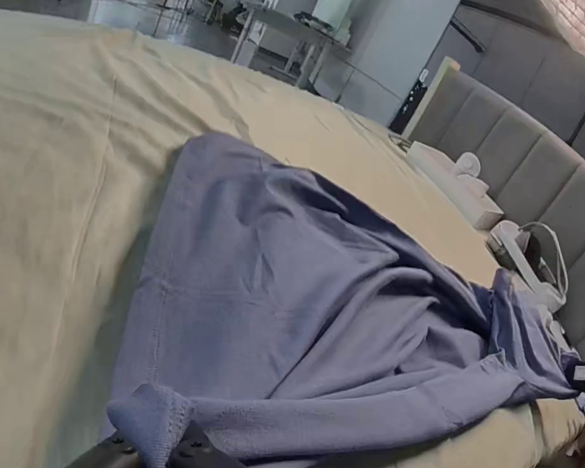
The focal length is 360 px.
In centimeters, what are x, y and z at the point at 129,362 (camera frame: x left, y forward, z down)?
(8.0, 16.1, 6.6)

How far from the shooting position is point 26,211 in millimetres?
195

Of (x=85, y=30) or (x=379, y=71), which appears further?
(x=379, y=71)

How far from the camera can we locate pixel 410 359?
292 mm

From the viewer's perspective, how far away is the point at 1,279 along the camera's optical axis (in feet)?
0.49

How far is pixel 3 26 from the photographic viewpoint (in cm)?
50.0

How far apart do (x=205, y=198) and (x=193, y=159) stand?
65 mm

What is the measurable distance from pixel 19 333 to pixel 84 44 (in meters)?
0.66

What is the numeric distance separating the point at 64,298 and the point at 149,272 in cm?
5.8

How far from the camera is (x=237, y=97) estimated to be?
0.67m

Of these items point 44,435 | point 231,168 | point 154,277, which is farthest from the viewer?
point 231,168

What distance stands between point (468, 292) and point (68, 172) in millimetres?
449

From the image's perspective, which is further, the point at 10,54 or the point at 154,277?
the point at 10,54

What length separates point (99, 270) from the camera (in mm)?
196

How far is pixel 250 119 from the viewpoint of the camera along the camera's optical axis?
0.58 metres

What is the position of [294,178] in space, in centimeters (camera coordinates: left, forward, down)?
(-0.3, 40.3, -6.2)

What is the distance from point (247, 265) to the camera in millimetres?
266

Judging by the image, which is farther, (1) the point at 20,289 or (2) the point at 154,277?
(2) the point at 154,277

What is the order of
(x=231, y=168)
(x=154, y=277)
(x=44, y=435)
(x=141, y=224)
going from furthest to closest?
(x=231, y=168) → (x=141, y=224) → (x=154, y=277) → (x=44, y=435)

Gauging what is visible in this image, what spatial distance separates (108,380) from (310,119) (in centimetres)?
74.4

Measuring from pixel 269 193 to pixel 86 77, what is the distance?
324mm

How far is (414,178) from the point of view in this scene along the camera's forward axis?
2.942ft

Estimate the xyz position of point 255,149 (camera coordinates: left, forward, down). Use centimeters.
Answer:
(4.2, 43.9, -10.4)
